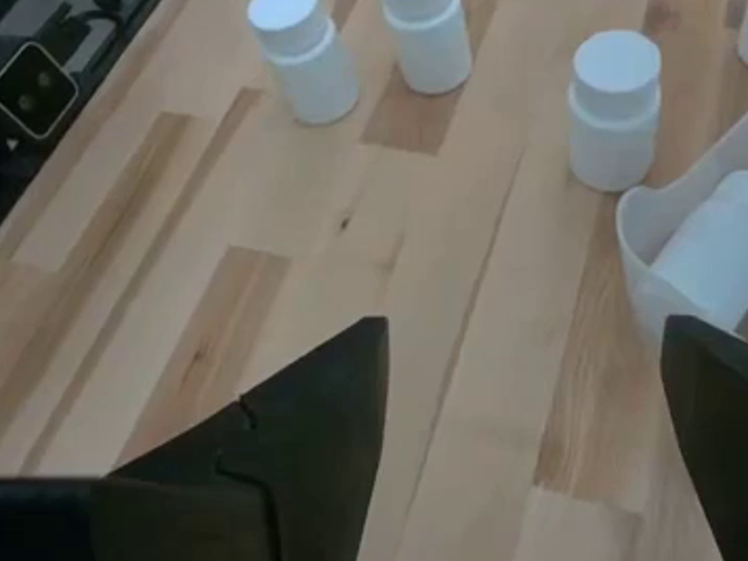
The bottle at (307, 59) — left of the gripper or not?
Yes.
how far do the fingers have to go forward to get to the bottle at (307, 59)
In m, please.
0.252
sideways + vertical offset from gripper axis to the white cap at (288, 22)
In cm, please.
left: 9.5, then up: 3.2
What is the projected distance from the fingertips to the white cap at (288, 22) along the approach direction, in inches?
9.5
